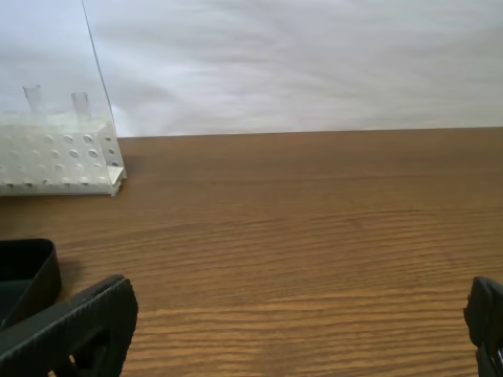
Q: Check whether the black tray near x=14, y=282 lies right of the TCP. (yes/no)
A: No
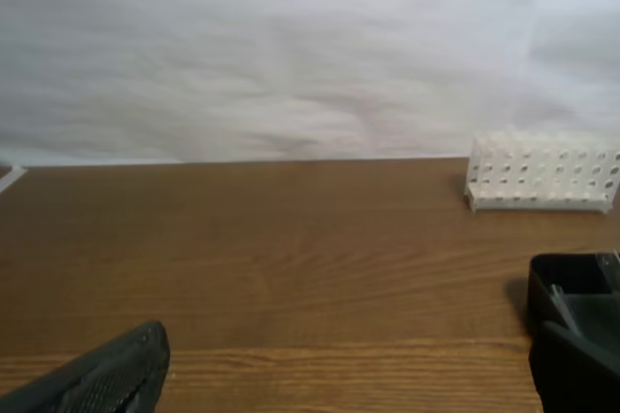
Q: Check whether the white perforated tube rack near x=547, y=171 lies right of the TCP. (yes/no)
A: Yes
